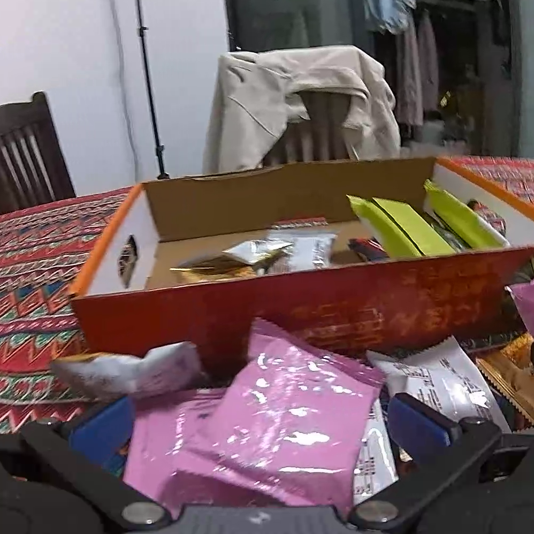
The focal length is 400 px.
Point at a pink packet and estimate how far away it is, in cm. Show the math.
Position in the image: (284, 435)
Edge pixels: (221, 401), (357, 460)
Size in the image = sqrt((357 - 221)^2 + (460 - 401)^2) = 148 px
Physical size ≈ 6.2 cm
Depth = focal length * physical size / size in the image = 400 * 6.2 / 148 = 16.8 cm
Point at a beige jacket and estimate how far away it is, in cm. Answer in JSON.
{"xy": [257, 92], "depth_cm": 104.1}
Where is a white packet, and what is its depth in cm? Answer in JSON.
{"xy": [168, 367], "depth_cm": 18.2}
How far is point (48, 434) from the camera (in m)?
0.083
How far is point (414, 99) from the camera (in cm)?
272.7
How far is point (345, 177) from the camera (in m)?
0.400
